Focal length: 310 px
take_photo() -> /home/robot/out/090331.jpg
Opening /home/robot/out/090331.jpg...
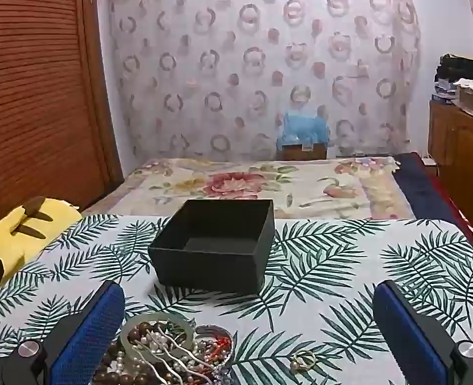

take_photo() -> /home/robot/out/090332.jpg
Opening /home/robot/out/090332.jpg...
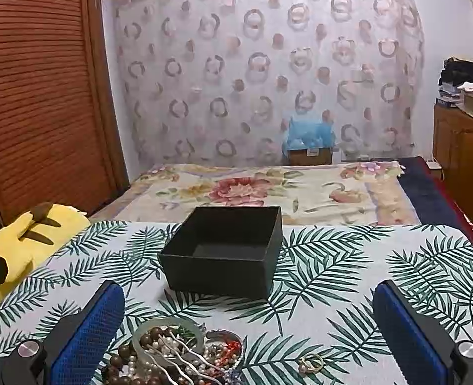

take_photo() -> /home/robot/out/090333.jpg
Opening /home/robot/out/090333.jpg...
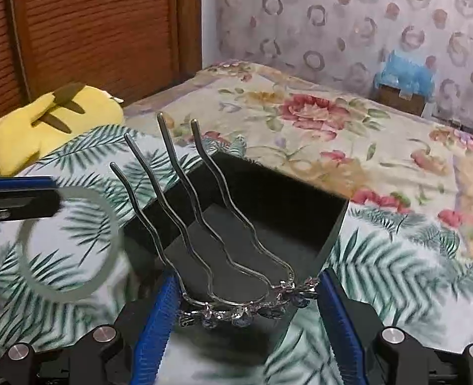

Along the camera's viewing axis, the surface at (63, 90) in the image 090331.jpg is 113.0cm out.
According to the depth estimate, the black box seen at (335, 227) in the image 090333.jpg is 20.9cm from the camera.
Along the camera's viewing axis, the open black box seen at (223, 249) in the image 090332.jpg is 43.8cm out.
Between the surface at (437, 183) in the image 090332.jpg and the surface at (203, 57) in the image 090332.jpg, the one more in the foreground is the surface at (437, 183) in the image 090332.jpg.
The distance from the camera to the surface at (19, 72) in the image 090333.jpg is 69.6cm.
